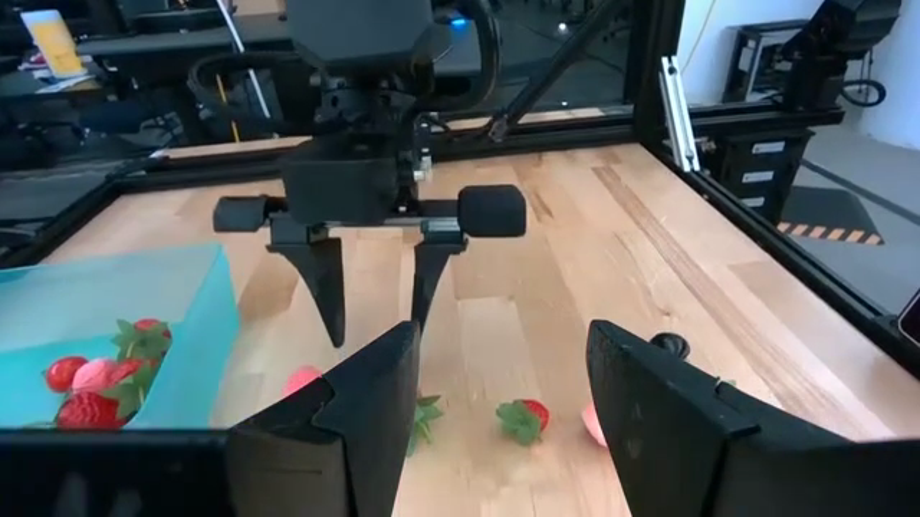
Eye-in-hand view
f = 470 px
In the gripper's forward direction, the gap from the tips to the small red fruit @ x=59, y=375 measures 174 millimetres.
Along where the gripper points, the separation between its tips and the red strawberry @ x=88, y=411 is 135 millimetres.
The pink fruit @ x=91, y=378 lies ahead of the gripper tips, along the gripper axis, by 161 millimetres.
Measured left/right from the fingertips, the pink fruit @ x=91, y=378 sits 256 millimetres left.
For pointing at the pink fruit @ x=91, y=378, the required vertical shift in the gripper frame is down.
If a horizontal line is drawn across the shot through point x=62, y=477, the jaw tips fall above it.
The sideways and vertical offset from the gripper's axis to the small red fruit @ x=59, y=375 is 289 millimetres left and 125 millimetres down.
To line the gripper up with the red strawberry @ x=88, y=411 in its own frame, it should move 239 millimetres left and 125 millimetres down.
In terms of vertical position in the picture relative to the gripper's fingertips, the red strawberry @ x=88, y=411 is further down.
